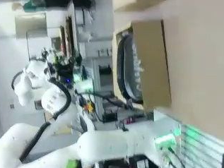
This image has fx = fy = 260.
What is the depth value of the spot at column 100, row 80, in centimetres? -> Roughly 255.6 cm.
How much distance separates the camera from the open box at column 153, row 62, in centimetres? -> Roughly 67.8 cm.
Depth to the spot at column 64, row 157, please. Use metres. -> Roughly 0.887 m.
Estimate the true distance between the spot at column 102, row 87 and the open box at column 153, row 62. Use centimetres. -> Roughly 196.1 cm.
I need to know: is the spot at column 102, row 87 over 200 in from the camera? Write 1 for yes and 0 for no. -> 0
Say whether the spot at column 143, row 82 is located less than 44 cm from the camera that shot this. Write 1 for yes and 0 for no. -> 0
